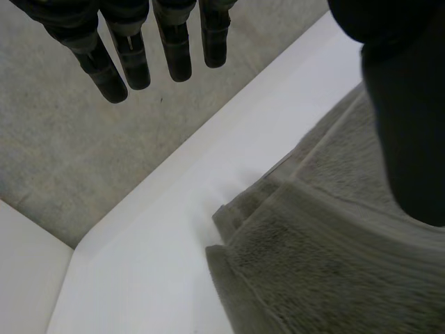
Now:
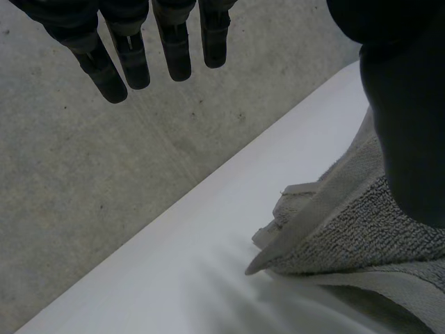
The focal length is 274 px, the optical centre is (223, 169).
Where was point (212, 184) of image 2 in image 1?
[280, 67]
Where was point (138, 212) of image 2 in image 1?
[198, 105]
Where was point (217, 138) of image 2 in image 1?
[280, 17]
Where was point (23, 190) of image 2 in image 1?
[82, 82]
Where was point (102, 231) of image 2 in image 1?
[165, 126]
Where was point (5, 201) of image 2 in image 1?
[66, 94]
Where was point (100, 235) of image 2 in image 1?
[163, 130]
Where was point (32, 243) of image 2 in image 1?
[99, 139]
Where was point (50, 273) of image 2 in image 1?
[121, 168]
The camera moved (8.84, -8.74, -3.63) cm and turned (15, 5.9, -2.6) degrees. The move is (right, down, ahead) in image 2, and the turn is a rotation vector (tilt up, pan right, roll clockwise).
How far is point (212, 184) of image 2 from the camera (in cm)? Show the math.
Match in image 1: (280, 67)
Lens distortion: small
Corrected for the turn = (280, 67) rotated by (-15, -5.9, 2.6) degrees = (251, 146)
Shift in x = 251 − 212 = 39 px
Pixels from centre = 251 − 223 = 28 px
Depth = (focal length × move right − pixels from centre × move ahead) / shift = (274 × 8.84 − 28 × (-3.63)) / 39 = (2422.16 − (-101.64)) / 39 = 2523.8 / 39 = 64.7 cm
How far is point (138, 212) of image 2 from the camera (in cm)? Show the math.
Match in image 1: (198, 105)
Lens distortion: small
Corrected for the turn = (198, 105) rotated by (-15, -5.9, 2.6) degrees = (171, 176)
Shift in y = 176 − 212 = -36 px
Pixels from centre = 176 − 169 = 7 px
Depth = (focal length × move down − pixels from centre × move ahead) / shift = (274 × (-8.74) − 7 × (-3.63)) / (-36) = (-2394.76 − (-25.41)) / (-36) = -2369.35 / (-36) = 65.8 cm
